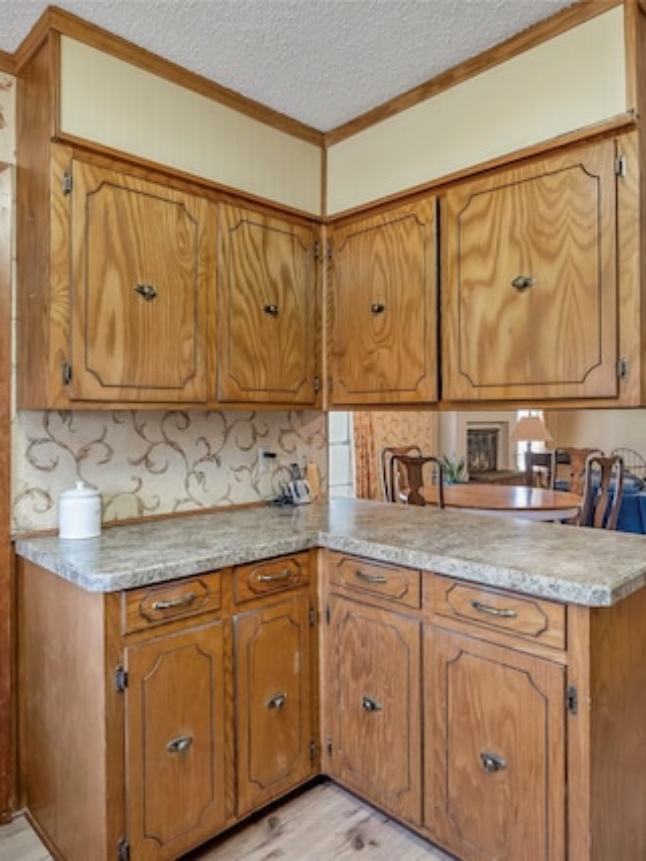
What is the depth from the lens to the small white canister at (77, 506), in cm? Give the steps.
Opposite edges: (80, 480), (80, 539)
Physical size across the line of sight ≈ 19.1 cm
Size in the image = 539 − 480 = 59 px
Focal length ≈ 610 px
Distance = focal length × physical size ÷ size in the image = 610 × 19.1 ÷ 59 = 197.5 cm
